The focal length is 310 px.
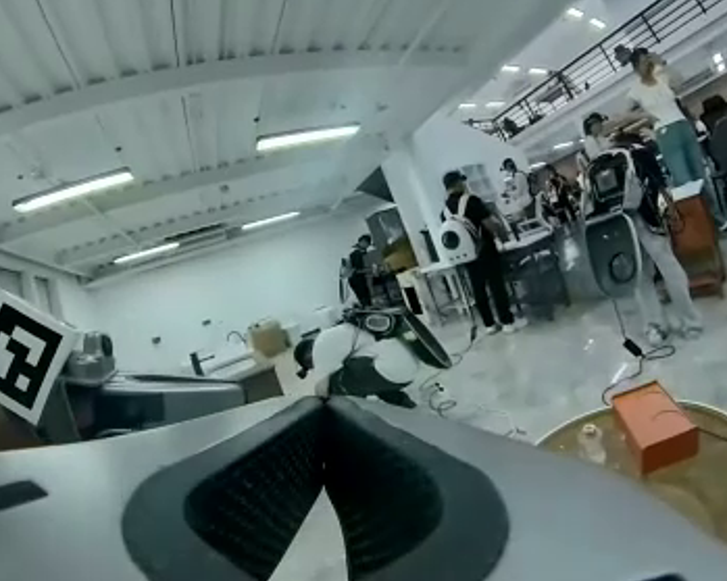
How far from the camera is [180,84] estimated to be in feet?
5.41

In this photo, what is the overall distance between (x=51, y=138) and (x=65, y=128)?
0.19 meters

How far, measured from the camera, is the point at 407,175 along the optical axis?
14.454 ft

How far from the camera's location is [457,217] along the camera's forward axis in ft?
9.14

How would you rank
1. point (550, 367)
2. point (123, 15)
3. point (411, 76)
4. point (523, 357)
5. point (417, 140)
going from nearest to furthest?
point (123, 15) < point (550, 367) < point (523, 357) < point (411, 76) < point (417, 140)

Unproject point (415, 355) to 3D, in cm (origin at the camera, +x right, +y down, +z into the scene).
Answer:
(30.3, 37.7, 183.8)

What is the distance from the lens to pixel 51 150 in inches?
68.13

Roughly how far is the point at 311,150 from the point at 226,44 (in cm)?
229.9

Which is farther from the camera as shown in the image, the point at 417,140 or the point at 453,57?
the point at 417,140

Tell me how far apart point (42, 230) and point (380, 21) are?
4.28m

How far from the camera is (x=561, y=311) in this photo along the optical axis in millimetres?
2908

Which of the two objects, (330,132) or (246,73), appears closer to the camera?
(246,73)

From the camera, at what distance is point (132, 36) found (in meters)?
1.20

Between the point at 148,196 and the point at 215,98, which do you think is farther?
the point at 148,196

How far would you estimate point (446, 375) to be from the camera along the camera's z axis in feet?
8.64

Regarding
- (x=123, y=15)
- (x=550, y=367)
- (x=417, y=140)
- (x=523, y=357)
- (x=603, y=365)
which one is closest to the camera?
(x=123, y=15)

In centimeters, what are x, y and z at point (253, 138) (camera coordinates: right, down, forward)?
(-124.1, -172.0, 315.3)

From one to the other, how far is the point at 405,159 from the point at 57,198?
423.3 cm

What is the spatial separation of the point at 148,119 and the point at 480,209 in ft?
10.13

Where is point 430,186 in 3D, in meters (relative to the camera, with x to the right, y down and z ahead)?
(0.971, -1.457, 4.290)

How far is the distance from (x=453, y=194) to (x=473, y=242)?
0.51 m

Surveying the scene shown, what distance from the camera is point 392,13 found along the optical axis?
75.71 inches

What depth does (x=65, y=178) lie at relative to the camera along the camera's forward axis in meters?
2.19
